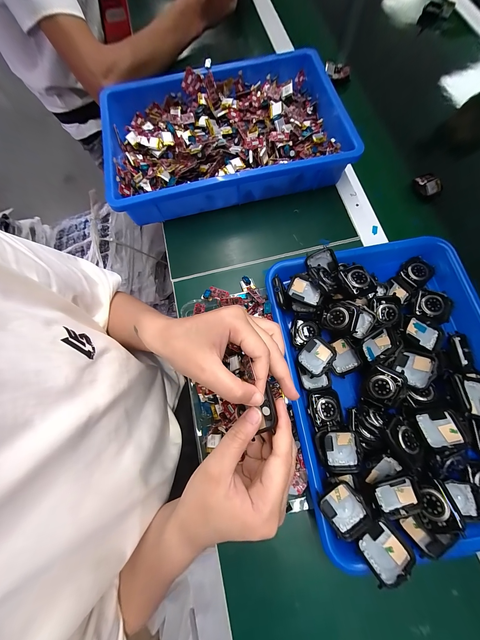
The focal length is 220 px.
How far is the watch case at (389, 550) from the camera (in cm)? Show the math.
Edge pixels: (365, 532), (405, 580)
True size ≈ 5.6 cm
Size in the image = √((405 - 365)² + (580 - 532)²) = 62 px
Distance from the camera = focal length × true size / size in the image = 220 × 5.6 / 62 = 19.9 cm
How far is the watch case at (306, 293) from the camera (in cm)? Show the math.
Edge pixels: (289, 285), (322, 297)
True size ≈ 4.2 cm
Size in the image = √((322 - 289)² + (297 - 285)²) = 35 px
Distance from the camera = focal length × true size / size in the image = 220 × 4.2 / 35 = 26.4 cm
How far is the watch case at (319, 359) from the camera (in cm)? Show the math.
Edge pixels: (328, 344), (306, 372)
True size ≈ 4.3 cm
Size in the image = √((328 - 306)² + (372 - 344)²) = 36 px
Distance from the camera = focal length × true size / size in the image = 220 × 4.3 / 36 = 26.3 cm
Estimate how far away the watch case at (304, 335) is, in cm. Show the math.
Edge pixels: (300, 319), (300, 348)
True size ≈ 3.6 cm
Size in the image = 348 - 319 = 29 px
Distance from the camera = focal length × true size / size in the image = 220 × 3.6 / 29 = 27.3 cm
